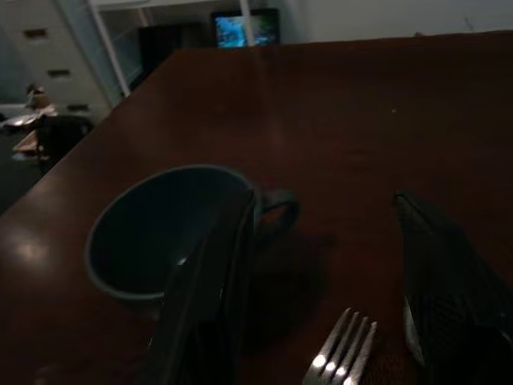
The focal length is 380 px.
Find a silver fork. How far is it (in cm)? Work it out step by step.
Pixel: (336, 365)
Edge pixels: (323, 344), (364, 365)
Size in the image = sqrt((364 - 323)^2 + (365 - 344)^2) = 46 px
Real size ≈ 2.4 cm
Depth = focal length * real size / size in the image = 380 * 2.4 / 46 = 19.8 cm
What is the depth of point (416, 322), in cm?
9.0
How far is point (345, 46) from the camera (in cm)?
54.4
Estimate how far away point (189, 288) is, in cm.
7.0
